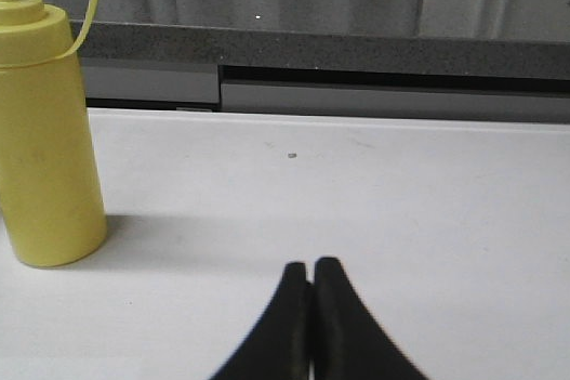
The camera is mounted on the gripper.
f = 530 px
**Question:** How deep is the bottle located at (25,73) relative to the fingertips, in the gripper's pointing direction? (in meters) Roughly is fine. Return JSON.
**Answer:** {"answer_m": 0.19}

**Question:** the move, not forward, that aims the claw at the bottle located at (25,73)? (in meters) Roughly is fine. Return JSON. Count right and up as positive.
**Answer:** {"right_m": -0.16, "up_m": 0.01}

